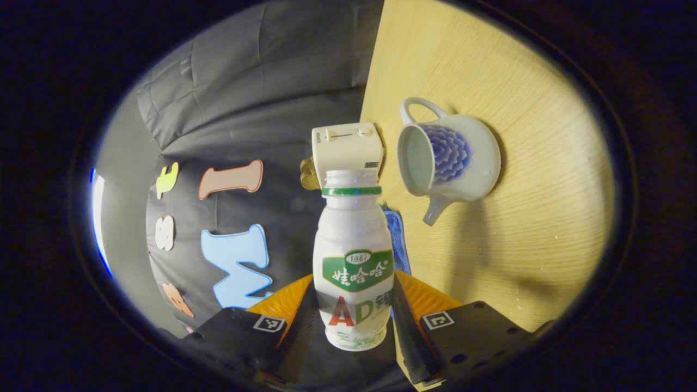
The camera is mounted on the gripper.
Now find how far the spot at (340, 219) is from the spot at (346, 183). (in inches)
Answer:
1.0 inches.
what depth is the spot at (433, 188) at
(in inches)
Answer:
4.5 inches.
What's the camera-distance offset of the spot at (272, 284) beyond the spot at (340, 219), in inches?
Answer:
14.3 inches.
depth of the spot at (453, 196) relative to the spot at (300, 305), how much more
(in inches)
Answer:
1.3 inches.
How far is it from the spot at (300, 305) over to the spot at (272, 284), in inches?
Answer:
19.6 inches.
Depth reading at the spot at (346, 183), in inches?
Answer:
4.1 inches.
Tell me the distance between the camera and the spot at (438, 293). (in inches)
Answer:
3.5 inches.
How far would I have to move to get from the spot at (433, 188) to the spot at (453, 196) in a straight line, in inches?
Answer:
1.0 inches.
